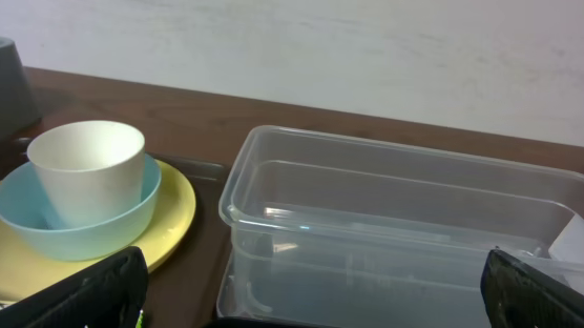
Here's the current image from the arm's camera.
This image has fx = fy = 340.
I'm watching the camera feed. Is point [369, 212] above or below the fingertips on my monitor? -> above
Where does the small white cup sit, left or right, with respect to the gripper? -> left
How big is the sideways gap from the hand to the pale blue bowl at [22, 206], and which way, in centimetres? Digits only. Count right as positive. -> -22.9
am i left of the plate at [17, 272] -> no
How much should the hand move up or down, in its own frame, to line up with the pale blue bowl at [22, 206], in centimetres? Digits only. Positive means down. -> 7.8
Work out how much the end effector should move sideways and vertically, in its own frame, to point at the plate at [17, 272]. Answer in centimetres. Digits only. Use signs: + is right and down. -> -21.7, 11.3
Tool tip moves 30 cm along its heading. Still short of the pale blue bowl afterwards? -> no
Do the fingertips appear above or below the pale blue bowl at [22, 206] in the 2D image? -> below
